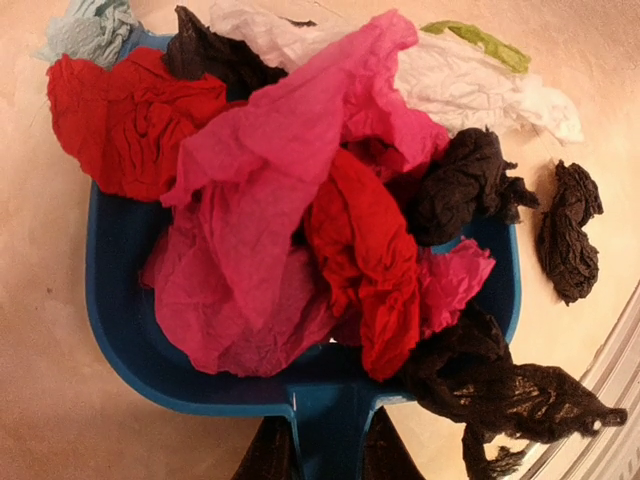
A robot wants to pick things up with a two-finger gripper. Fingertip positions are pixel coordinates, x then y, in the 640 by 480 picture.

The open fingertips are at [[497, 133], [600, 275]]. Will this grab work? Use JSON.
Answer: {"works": false, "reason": "blocked"}

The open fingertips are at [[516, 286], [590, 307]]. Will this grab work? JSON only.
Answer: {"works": false, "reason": "slips"}

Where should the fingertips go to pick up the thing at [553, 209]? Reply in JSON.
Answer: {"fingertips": [[527, 207], [597, 245]]}

